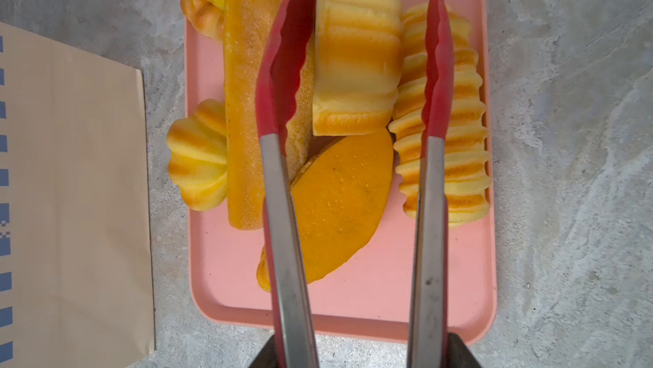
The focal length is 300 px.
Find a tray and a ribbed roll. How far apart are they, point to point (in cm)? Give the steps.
Tray: pixel (367, 298), depth ≈ 24.5 cm
Ribbed roll: pixel (357, 57), depth ≈ 14.9 cm
Gap in the image plane ≈ 14.7 cm
Depth gap = 24.5 - 14.9 = 9.6 cm
Straight-line distance = sqrt(gap in the image plane^2 + depth gap^2) = sqrt(14.7^2 + 9.6^2) = 17.6 cm
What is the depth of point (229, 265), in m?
0.28
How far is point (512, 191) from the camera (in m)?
0.22
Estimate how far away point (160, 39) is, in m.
0.32
